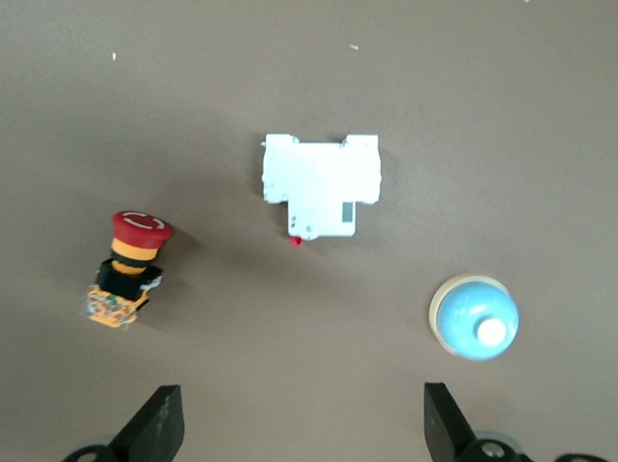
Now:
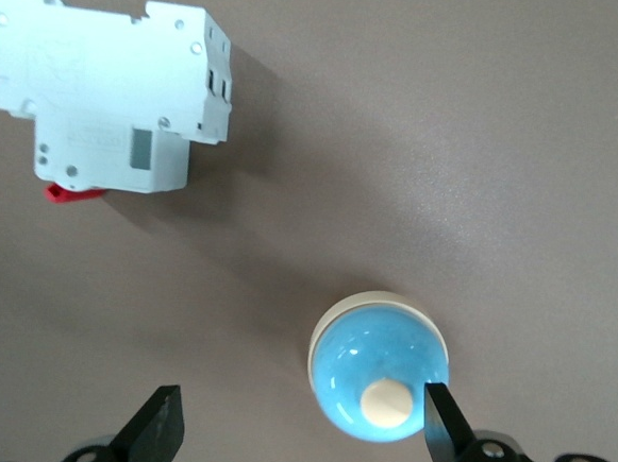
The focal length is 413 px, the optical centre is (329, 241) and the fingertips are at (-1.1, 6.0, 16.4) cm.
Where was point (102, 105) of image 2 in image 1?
[326, 191]
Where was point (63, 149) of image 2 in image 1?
[304, 217]
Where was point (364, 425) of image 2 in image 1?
[477, 347]
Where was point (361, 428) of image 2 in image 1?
[475, 350]
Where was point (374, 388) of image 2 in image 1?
[483, 324]
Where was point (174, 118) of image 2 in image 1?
[365, 194]
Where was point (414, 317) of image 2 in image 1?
[493, 284]
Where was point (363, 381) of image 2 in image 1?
[474, 322]
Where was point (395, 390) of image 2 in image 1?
[494, 323]
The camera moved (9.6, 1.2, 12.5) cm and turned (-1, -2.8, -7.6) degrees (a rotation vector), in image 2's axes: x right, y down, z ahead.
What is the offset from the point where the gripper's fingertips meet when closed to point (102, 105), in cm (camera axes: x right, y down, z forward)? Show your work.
Match in image 1: (326, 191)
Lens distortion: small
With the camera's turn undone = (326, 191) rotated by (1, 2.8, 7.6) degrees = (353, 185)
Shift in x = 353 - 102 = 251 px
Pixels from centre = 353 - 329 = 24 px
Depth = (focal length × move right - pixels from centre × move ahead) / shift = (413 × 9.6 - 24 × 12.5) / 251 = (3964.8 - 300) / 251 = 3664.8 / 251 = 14.6 cm
Right of the camera = (x - centre x) × depth / focal length = (102 - 329) × 14.6 / 413 = -8.0 cm
Down from the camera = (y - centre y) × depth / focal length = (105 - 241) × 14.6 / 413 = -4.8 cm
From the fingertips = (right, down, depth) - fingertips = (-8.0, -4.8, 14.6) - (-1.1, 6.0, 16.4) = (-6.9, -10.8, -1.8) cm
If I closed now, would that point be between the fingertips? no
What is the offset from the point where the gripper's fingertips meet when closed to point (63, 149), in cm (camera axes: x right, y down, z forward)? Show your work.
Match in image 1: (304, 217)
Lens distortion: small
With the camera's turn undone = (304, 217) rotated by (1, 2.8, 7.6) degrees = (328, 208)
Shift in x = 328 - 63 = 265 px
Pixels from centre = 328 - 329 = -1 px
Depth = (focal length × move right - pixels from centre × move ahead) / shift = (413 × 9.6 - (-1) × 12.5) / 265 = (3964.8 - (-12.5)) / 265 = 3977.3 / 265 = 15.0 cm
Right of the camera ≈ -9.8 cm
Down from the camera ≈ -3.4 cm
From the fingertips = (right, down, depth) - fingertips = (-9.8, -3.4, 15.0) - (-1.1, 6.0, 16.4) = (-8.7, -9.4, -1.4) cm
If I closed now, would that point be between the fingertips? no
